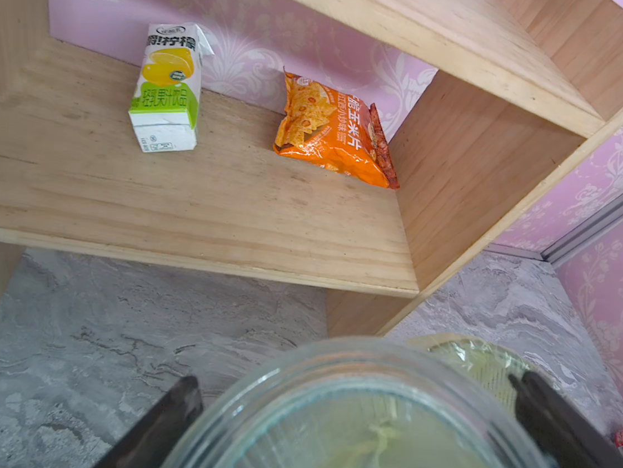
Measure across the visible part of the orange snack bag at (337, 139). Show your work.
Real size ≈ 8.8 cm
Edge pixels: (328, 169), (353, 95)
Size in the image = √((353 − 328)² + (169 − 95)²) = 78 px
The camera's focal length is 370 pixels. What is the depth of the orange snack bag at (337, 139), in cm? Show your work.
Depth = focal length × real size / size in the image = 370 × 8.8 / 78 = 41.7 cm
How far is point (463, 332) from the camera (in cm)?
66.5
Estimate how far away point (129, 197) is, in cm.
29.0
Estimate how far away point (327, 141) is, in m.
0.384
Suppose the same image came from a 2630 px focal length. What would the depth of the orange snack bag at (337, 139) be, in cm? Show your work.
Depth = focal length × real size / size in the image = 2630 × 8.8 / 78 = 296.7 cm
